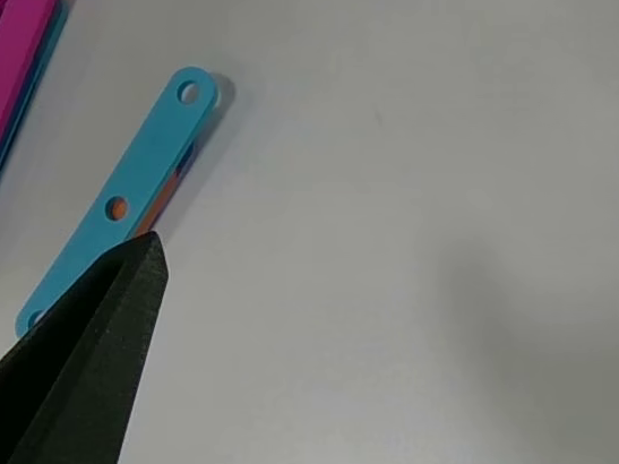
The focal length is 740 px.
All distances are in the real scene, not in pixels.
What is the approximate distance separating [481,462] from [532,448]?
0.016m

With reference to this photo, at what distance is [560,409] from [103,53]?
224mm

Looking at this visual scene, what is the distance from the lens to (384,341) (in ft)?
0.796

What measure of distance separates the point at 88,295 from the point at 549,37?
0.640ft

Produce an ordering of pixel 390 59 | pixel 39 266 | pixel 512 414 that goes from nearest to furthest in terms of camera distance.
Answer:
pixel 512 414 → pixel 390 59 → pixel 39 266

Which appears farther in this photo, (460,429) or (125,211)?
(125,211)

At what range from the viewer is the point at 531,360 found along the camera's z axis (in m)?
0.224

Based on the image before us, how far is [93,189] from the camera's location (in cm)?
29.8

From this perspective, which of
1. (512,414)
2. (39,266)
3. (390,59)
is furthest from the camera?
(39,266)

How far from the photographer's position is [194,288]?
0.893ft

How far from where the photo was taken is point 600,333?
0.219 metres

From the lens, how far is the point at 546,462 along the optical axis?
0.215 metres

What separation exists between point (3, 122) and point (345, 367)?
0.170 meters

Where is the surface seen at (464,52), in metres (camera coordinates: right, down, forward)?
(0.055, -0.063, 0.258)

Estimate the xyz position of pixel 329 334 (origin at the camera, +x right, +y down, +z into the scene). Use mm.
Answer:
(7, 35, 250)

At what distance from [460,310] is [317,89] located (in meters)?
0.098

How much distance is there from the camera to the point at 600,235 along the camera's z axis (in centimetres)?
22.7

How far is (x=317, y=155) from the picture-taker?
0.879ft

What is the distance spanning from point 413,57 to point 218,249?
0.098 metres

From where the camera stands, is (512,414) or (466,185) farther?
(466,185)

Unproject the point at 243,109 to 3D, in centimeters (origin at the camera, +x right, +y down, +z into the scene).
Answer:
(-2.4, -4.5, 28.3)

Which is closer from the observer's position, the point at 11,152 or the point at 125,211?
the point at 125,211

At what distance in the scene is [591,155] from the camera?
23.4cm
